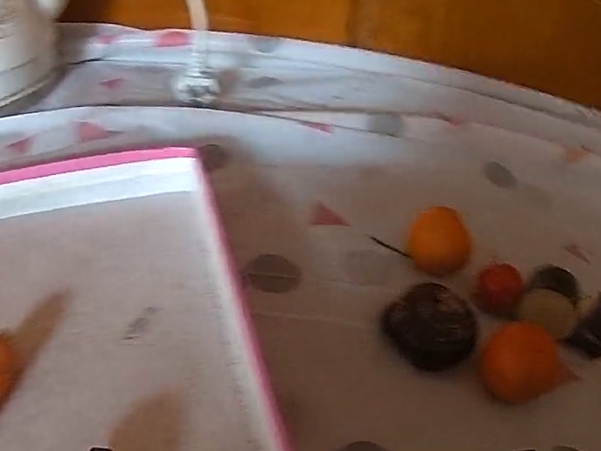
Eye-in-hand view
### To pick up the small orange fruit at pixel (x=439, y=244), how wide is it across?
Roughly 3.6 centimetres.

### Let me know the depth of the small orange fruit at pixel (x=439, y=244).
Roughly 29.3 centimetres.

